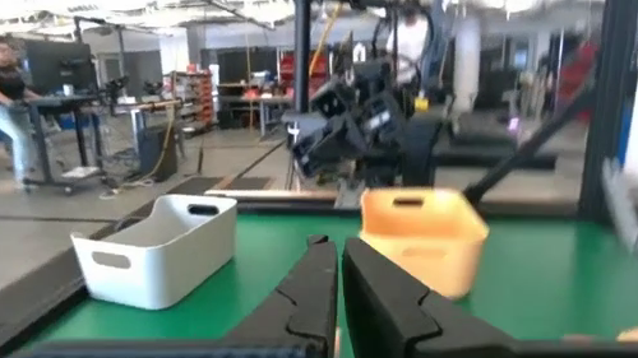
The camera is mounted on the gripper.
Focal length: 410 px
Depth-wise, the spot at (392, 214) or the spot at (234, 22): which comes first? The spot at (392, 214)
The spot at (216, 9): less than 1.8 m from camera? Reply YES or NO. NO
Tell me the distance from the viewpoint to the spot at (8, 235). 2.51 m
Report the depth value at the spot at (442, 200). 0.58 m
what is distance of the spot at (50, 59) to the camera 3.51 m
